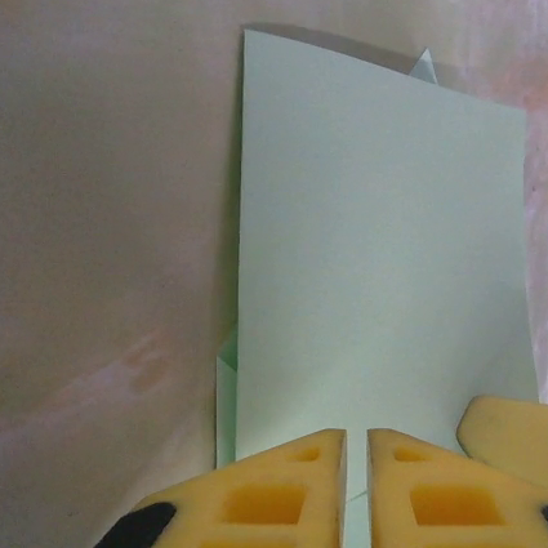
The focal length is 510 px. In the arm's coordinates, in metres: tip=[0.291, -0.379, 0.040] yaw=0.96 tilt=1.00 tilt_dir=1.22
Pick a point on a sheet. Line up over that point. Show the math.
Sheet: at (377, 277)
Going straight down, the gripper lands at: (269, 386)
Gap right in the image: about 0.039 m
Gap up in the image: about 0.015 m
Image right, in the arm's axes = (cos(yaw), sin(yaw)) = (cos(0.96), sin(0.96)) = (0.574, 0.819)
Image up, in the arm's axes = (-sin(yaw), cos(yaw)) = (-0.819, 0.574)
Move = gap right * image right + gap up * image up = 0.039 * (0.574, 0.819) + 0.015 * (-0.819, 0.574) = (0.010, 0.041) m
Target = tip + move = (0.291, -0.379) + (0.010, 0.041) = (0.301, -0.338) m
Length of the move = sqrt(0.010^2 + 0.041^2) = 0.042 m
Already lined up (within 0.02 m)? 0.042 >= 0.02, so no
